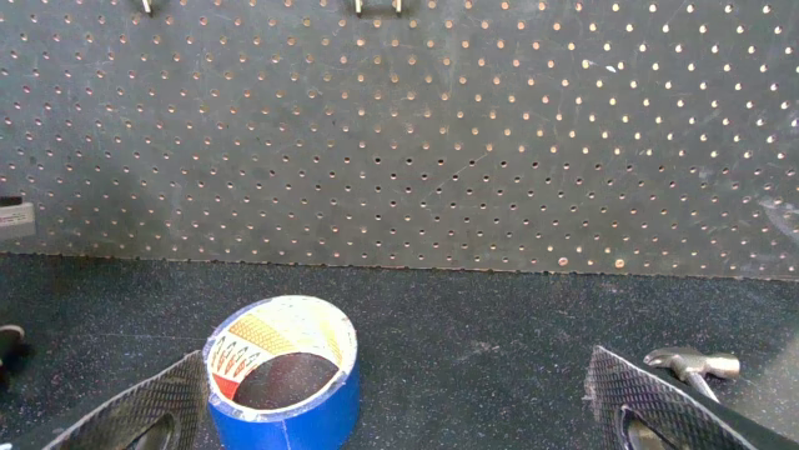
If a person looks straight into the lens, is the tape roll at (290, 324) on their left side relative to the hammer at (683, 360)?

no

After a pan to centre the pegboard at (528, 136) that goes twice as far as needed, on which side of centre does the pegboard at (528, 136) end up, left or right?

left

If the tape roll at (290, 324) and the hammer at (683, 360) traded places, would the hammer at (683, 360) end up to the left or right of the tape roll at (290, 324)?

left

